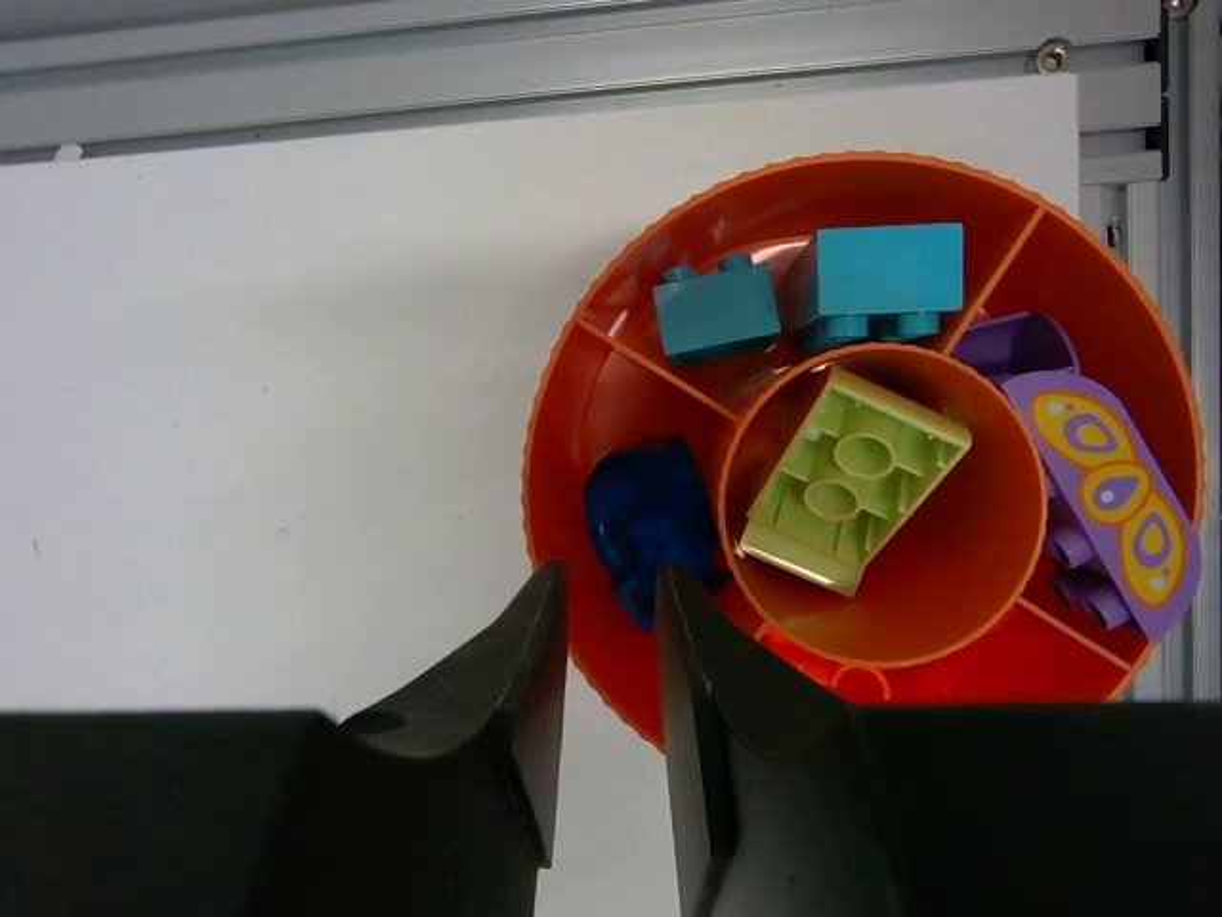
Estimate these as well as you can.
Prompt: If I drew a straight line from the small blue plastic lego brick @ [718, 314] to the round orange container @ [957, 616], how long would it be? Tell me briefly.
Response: roughly 95 mm

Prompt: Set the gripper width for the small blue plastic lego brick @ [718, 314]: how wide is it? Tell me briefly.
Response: Looks like 22 mm.

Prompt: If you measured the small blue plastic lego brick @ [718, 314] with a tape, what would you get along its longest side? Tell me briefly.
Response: Around 31 mm, longest side.

